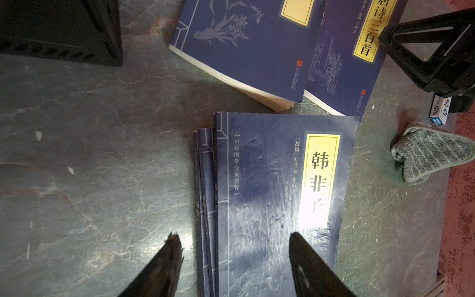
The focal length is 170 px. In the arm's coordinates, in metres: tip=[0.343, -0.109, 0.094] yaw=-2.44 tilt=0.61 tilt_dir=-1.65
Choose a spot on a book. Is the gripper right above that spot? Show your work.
Book: pixel (270, 193)
Spot straight below the gripper: (209, 209)
Offset right in the picture: about 0.055 m
Offset up in the picture: about 0.007 m
Picture right, in the arm's axes = (cos(yaw), sin(yaw)) = (cos(-2.44), sin(-2.44)) = (-0.764, -0.645)
Picture up, in the arm's axes = (-sin(yaw), cos(yaw)) = (0.645, -0.764)
Move = offset right * picture right + offset up * picture up = 0.055 * (-0.764, -0.645) + 0.007 * (0.645, -0.764) = (-0.038, -0.041) m
Goal = tip + move = (0.343, -0.109) + (-0.038, -0.041) = (0.305, -0.150) m
Distance to move = sqrt((-0.038)^2 + (-0.041)^2) = 0.056 m
Lined up (within 0.02 m)? 0.056 >= 0.02, so no
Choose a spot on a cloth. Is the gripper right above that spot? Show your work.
Cloth: pixel (431, 154)
Spot straight below the gripper: (209, 209)
Offset right in the picture: about 0.437 m
Offset up in the picture: about 0.024 m
Picture right, in the arm's axes = (cos(yaw), sin(yaw)) = (cos(-2.44), sin(-2.44)) = (-0.764, -0.645)
Picture up, in the arm's axes = (-sin(yaw), cos(yaw)) = (0.645, -0.764)
Move = offset right * picture right + offset up * picture up = 0.437 * (-0.764, -0.645) + 0.024 * (0.645, -0.764) = (-0.318, -0.300) m
Goal = tip + move = (0.343, -0.109) + (-0.318, -0.300) = (0.025, -0.409) m
Distance to move = sqrt((-0.318)^2 + (-0.300)^2) = 0.437 m
Lined up (within 0.02 m)? 0.437 >= 0.02, so no
